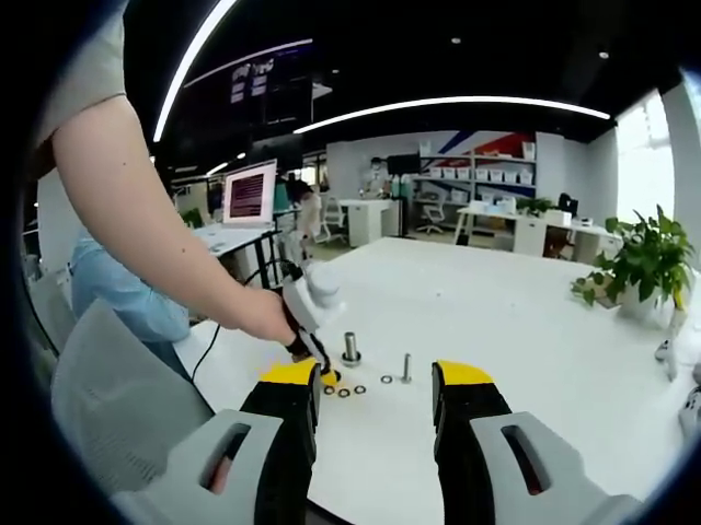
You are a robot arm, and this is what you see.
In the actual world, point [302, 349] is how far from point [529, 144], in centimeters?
592.0
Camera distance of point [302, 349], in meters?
0.279
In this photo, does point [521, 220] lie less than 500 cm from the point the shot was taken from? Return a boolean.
True
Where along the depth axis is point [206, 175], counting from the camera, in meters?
4.302
